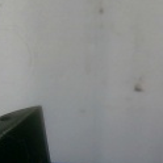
- Camera distance of pixel (134,57)? Measure in cm. Number only.
= 25.9
- Quick one: depth of pixel (48,111)? Measure in cm. Number only.
= 29.2
- Checking: how far is pixel (74,25) from my camera right now? Measure in cm. Number only.
= 27.1
- How far away from the viewer does pixel (116,62) sit? Measure in cm. Number only.
= 26.4
- From where this photo was taken, how far away is pixel (54,101)? Measure in cm. Number only.
= 28.9
- Between pixel (48,111) and pixel (11,41), how far is it? Measure in cm. Number only.
= 7.2
- Not the pixel distance, the real one: how far is pixel (116,62) from pixel (49,130)? Measure in cm. Number only.
= 9.6
- the camera and pixel (11,41) more than 13 cm apart? Reply YES or NO.
= YES
